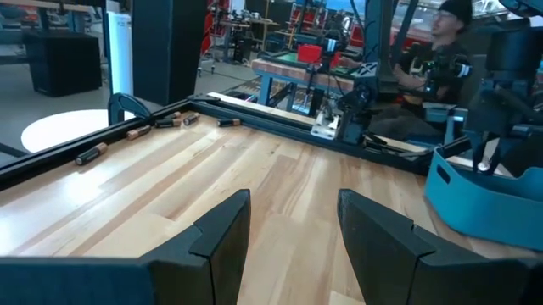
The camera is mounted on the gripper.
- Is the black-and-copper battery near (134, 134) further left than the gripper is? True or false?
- true
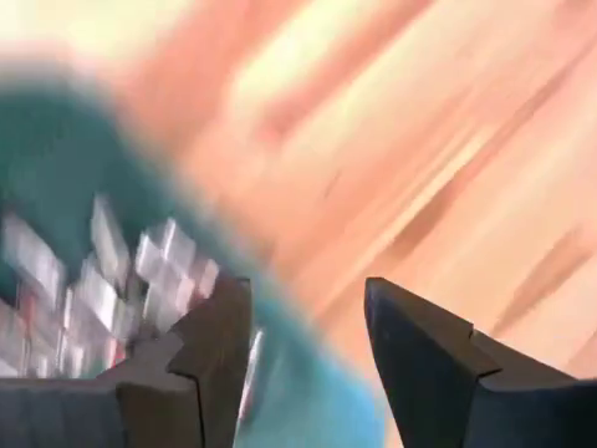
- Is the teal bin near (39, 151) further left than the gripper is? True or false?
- true
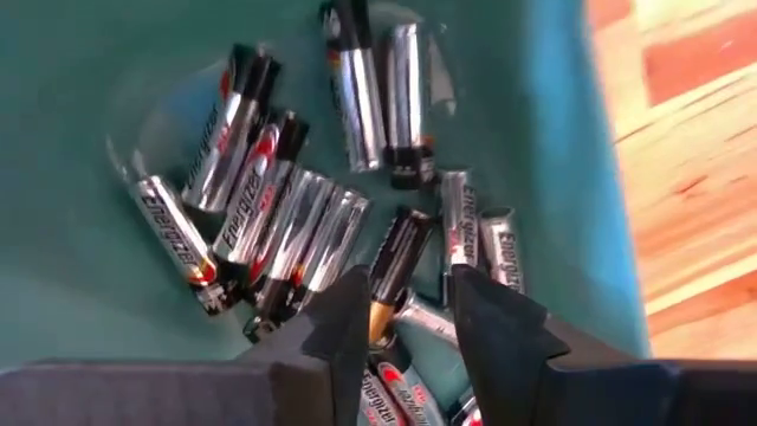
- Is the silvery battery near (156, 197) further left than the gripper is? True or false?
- true
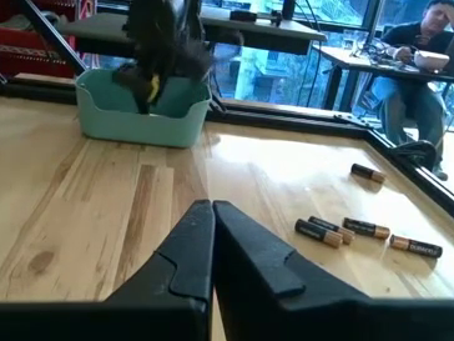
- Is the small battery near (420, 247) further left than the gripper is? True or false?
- false
